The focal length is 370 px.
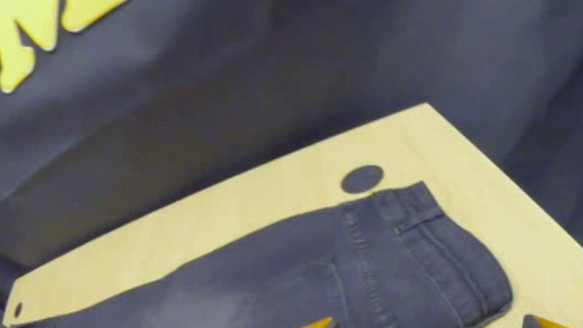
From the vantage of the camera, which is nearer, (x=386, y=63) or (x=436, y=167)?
(x=436, y=167)

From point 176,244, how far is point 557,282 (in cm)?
45.9

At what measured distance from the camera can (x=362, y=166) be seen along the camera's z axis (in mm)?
433

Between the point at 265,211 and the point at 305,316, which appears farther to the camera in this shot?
the point at 265,211

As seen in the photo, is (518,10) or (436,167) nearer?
(436,167)

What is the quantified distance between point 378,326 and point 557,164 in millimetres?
627

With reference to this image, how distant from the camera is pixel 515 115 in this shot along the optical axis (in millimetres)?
524

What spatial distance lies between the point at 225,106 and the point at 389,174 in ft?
0.912

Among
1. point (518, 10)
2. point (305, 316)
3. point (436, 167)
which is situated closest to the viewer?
point (305, 316)

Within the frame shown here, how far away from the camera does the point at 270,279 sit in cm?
31.0

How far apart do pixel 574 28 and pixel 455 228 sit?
0.495 metres

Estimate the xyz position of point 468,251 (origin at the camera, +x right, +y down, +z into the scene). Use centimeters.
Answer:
(12.4, 7.3, 22.6)

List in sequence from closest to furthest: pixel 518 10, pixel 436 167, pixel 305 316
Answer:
pixel 305 316 → pixel 436 167 → pixel 518 10

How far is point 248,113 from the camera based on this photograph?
544 mm

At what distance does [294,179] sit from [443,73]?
11.82 inches

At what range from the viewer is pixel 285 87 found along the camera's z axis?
527 millimetres

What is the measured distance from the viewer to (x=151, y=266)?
464 millimetres

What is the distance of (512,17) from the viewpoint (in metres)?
0.448

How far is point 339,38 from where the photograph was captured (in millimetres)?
492

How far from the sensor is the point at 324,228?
337mm

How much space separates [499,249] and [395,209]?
108mm

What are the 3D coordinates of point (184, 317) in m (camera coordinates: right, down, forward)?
(-0.118, 0.161, 0.314)

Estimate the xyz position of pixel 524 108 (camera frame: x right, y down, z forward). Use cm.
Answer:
(39.2, -11.6, 51.4)
